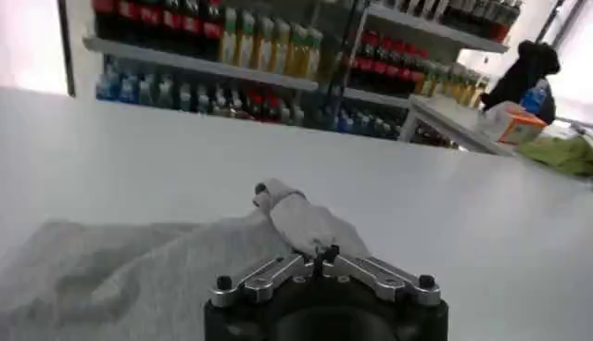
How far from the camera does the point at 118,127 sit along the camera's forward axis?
1.439 feet

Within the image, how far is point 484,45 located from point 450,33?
241 mm

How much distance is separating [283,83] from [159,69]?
0.55 meters

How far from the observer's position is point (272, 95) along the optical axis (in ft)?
4.64

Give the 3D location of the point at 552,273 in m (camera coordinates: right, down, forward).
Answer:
(0.329, 0.128, 0.391)

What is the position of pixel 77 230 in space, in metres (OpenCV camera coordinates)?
(-0.188, 0.048, 0.259)

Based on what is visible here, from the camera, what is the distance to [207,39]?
3.888 feet

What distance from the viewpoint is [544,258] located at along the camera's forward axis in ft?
1.37

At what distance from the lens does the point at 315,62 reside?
51.60 inches

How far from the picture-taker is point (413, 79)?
1.49 metres

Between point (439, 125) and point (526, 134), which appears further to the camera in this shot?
point (439, 125)

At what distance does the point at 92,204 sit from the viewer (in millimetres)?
296

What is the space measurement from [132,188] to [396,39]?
1.54 metres

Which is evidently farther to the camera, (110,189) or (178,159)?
(178,159)

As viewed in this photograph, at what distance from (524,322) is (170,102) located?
1263 mm

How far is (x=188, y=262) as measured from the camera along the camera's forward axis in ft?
0.79

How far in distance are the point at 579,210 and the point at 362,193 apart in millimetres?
512

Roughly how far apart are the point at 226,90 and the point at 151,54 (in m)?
0.36

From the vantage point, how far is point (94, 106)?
47.7 centimetres

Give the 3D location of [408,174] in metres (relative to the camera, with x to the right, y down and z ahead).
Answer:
(0.199, 0.000, 0.549)

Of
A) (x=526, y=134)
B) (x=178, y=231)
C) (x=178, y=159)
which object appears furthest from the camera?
(x=526, y=134)

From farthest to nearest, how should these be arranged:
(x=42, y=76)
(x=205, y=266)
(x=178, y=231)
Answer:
(x=42, y=76), (x=178, y=231), (x=205, y=266)
